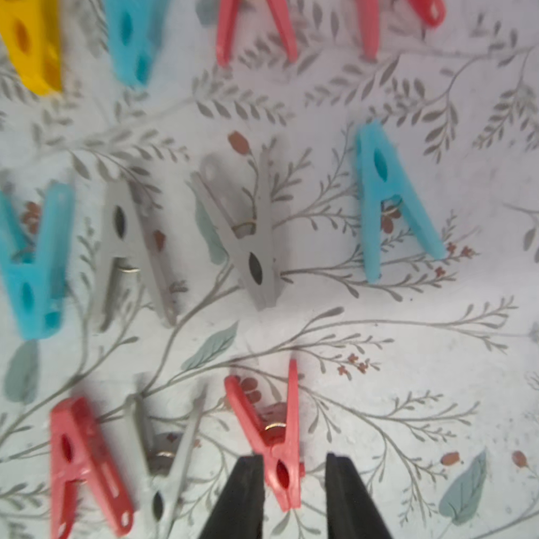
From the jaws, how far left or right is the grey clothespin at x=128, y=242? Left: 6.3 cm
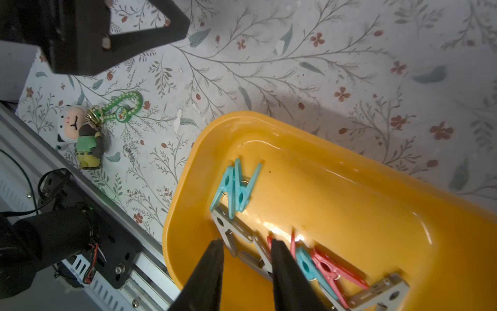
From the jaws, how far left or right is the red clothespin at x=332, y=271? Right: 8.6 cm
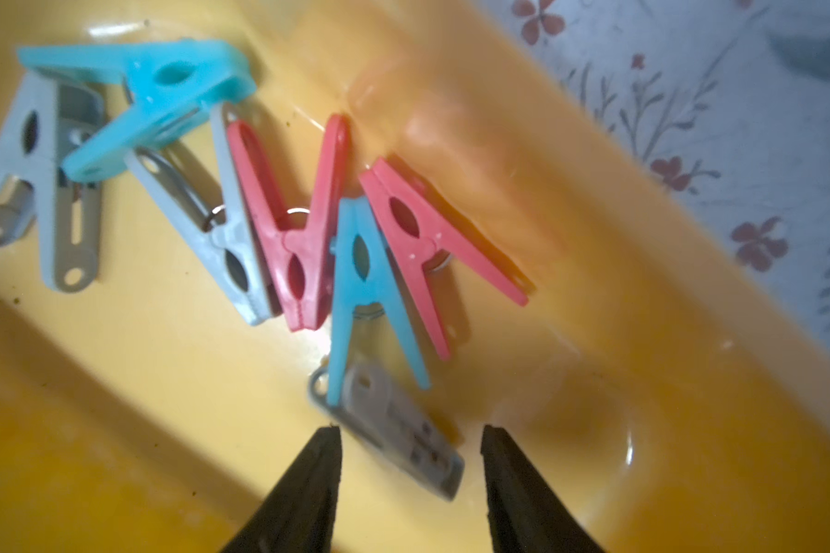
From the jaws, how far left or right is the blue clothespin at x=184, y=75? Left: 5.9 cm
